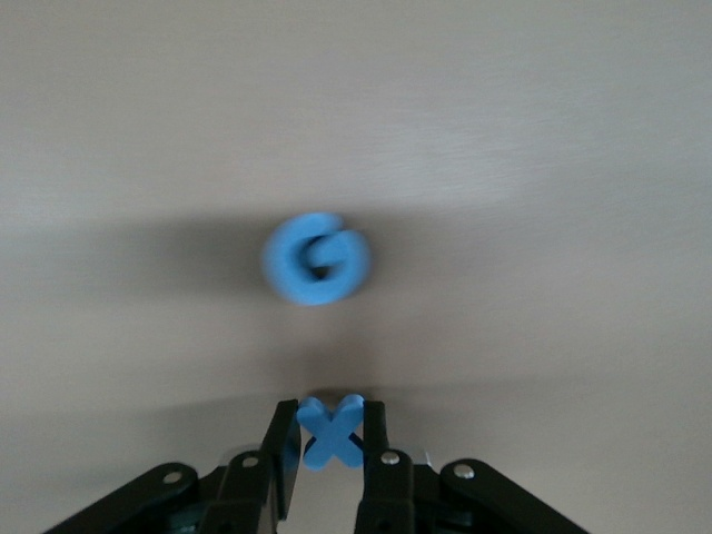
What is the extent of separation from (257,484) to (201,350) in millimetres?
70

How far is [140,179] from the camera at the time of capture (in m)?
0.154

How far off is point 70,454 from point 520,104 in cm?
21.6

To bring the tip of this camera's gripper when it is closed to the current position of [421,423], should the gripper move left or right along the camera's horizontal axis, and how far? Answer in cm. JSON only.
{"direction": "right", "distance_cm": 3.5}

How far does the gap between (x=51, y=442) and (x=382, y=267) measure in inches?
5.81

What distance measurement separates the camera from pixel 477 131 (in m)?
0.150

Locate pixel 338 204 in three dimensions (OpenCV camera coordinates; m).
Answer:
(-0.007, -0.023, 0.154)

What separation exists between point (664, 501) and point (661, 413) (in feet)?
0.119

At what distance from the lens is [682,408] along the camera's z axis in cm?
16.2

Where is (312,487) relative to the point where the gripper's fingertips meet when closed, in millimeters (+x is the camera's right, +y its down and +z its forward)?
(-7, 27, 5)

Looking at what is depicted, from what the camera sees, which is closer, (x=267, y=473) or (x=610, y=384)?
(x=267, y=473)

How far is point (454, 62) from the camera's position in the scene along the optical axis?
147mm

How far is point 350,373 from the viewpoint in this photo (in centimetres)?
16.3

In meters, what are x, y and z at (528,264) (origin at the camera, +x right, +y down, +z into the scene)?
(0.062, -0.002, 0.156)

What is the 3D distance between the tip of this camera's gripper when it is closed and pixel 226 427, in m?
0.041

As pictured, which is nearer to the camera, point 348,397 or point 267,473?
point 267,473

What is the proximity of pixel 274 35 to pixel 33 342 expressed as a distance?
0.145 metres

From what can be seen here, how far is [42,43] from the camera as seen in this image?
14.9cm

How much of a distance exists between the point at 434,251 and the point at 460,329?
3.1 cm

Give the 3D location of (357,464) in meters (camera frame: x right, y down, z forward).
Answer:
(0.000, 0.071, 0.155)

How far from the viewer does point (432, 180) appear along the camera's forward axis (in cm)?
15.3

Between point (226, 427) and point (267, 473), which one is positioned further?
point (226, 427)

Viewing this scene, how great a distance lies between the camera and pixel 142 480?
0.353 feet

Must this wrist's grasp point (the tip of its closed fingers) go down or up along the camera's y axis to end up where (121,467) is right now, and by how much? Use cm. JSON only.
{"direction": "down", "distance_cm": 1.9}

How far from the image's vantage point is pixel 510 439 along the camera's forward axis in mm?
165
